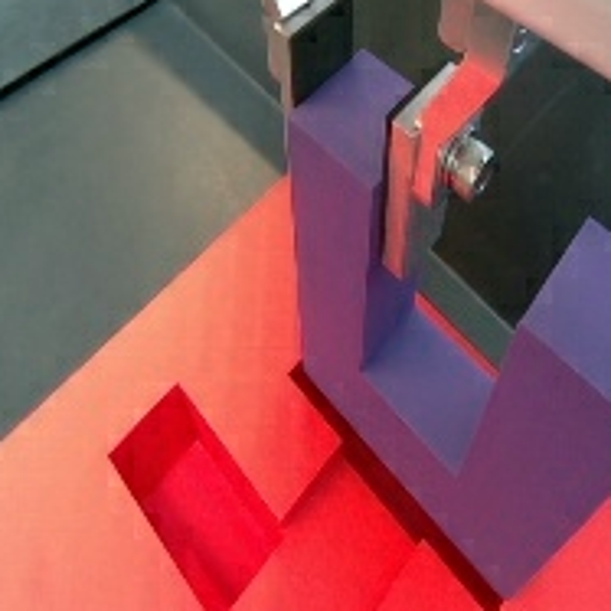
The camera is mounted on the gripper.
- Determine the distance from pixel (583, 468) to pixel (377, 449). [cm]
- 9.4 cm.
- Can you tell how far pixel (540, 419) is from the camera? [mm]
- 117 mm.
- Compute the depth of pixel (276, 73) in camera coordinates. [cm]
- 13.8 cm.
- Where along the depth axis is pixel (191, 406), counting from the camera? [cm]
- 21.6 cm.
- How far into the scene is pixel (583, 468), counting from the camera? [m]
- 0.113 m.
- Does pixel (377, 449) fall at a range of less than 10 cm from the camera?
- No.
